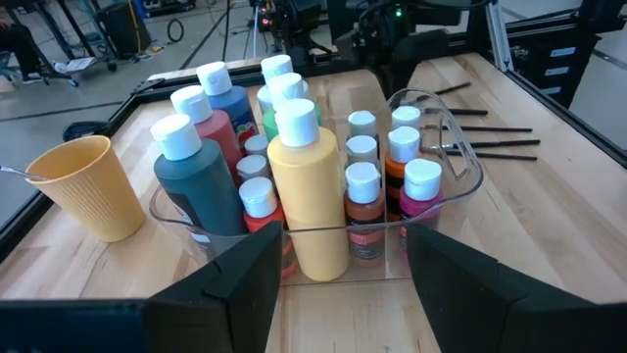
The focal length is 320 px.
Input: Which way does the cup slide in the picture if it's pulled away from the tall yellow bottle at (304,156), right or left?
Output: Left.
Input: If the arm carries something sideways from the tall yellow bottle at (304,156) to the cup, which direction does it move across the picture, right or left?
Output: Left.
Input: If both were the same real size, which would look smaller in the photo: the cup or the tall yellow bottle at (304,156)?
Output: The cup.
